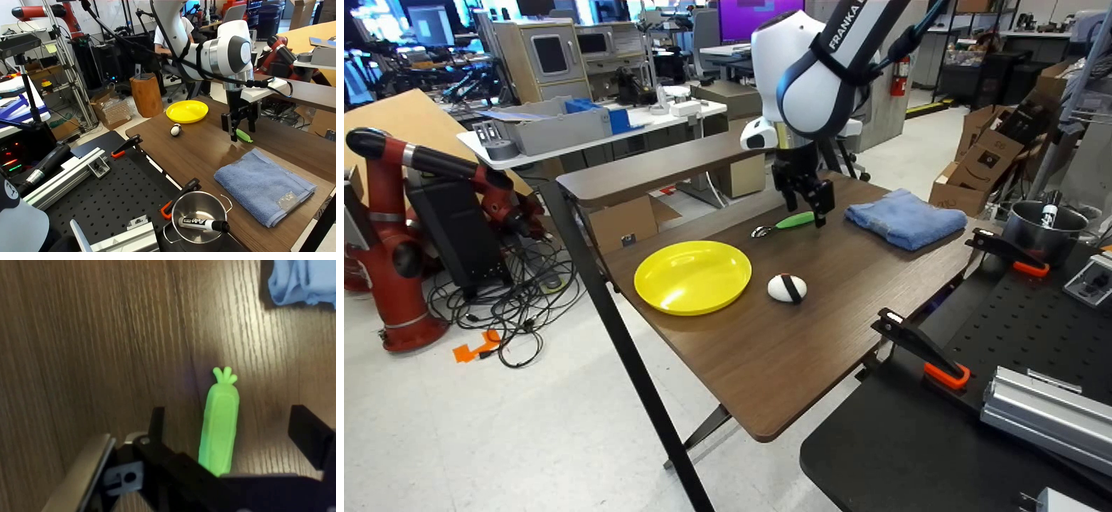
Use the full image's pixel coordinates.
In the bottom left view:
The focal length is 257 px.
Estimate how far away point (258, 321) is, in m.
0.175
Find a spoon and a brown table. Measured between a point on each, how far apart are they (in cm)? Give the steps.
Spoon: at (220, 424), depth ≈ 16.6 cm
Brown table: at (65, 347), depth ≈ 17.9 cm
Difference across the image ≈ 11.8 cm
Depth difference = 17.9 - 16.6 = 1.3 cm
Straight-line distance = √(difference across the image² + depth difference²) = √(11.8² + 1.3²) = 11.9 cm
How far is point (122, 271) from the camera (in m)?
0.174
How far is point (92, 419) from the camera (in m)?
0.183
